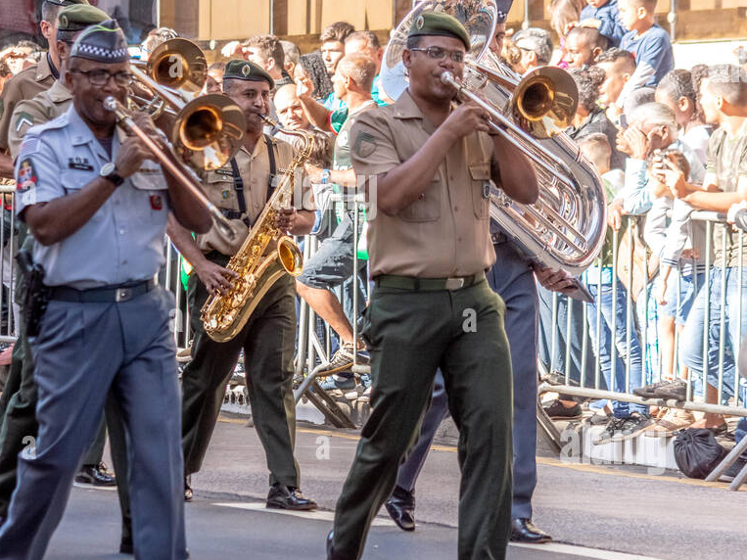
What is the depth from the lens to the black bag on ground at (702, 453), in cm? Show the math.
Edges: (673, 453), (726, 453)
True span across the view ≈ 27.7 cm
Span in the image = 726 − 673 = 53 px
Focal length ≈ 2150 px
Distance = focal length × true span ÷ span in the image = 2150 × 27.7 ÷ 53 = 1123.7 cm
